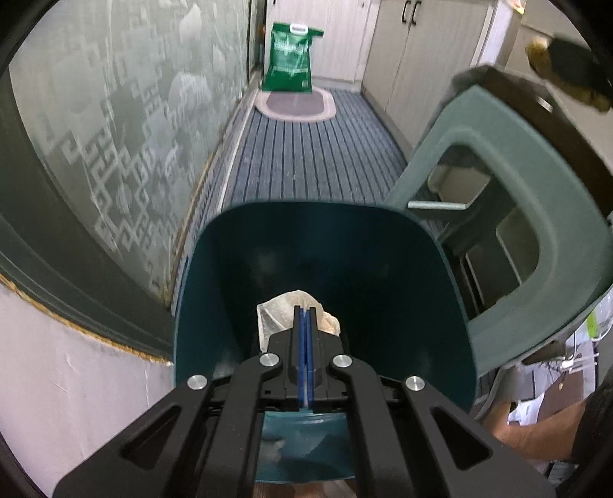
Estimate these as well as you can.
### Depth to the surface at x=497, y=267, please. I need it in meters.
It's roughly 0.414m from the lens.

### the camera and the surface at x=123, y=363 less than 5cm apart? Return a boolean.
False

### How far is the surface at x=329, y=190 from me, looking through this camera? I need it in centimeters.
About 63.8cm from the camera.

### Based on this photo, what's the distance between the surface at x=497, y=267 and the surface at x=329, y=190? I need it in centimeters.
The distance is about 49.2cm.

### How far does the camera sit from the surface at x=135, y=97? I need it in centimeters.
Maybe 15.3cm.

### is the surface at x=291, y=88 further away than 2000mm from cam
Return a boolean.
False

